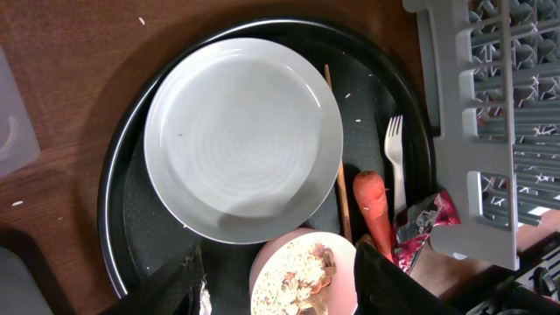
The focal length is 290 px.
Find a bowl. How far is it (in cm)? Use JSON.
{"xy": [243, 128], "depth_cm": 27.1}
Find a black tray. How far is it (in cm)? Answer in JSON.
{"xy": [143, 235], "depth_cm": 24.9}
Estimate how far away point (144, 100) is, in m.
0.221
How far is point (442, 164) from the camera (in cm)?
34.2
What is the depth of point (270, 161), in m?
0.285
